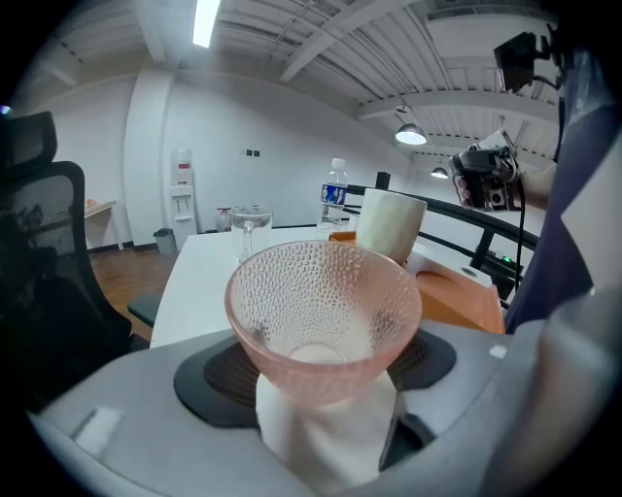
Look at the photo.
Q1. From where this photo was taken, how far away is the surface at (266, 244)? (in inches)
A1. 11 inches

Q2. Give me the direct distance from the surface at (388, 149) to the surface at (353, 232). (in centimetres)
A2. 470 centimetres

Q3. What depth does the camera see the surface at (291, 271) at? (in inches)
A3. 4 inches

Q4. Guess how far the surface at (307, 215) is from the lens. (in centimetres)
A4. 299 centimetres

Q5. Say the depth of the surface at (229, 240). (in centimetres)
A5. 36 centimetres

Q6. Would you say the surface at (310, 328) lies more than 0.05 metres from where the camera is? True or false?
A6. True

